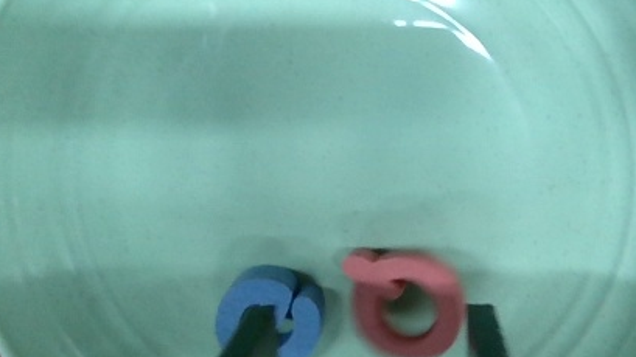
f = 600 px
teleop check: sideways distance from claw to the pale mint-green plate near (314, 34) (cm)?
left: 1.5cm
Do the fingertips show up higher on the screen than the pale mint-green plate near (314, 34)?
no
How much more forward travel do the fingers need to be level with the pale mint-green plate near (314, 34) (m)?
about 0.012m
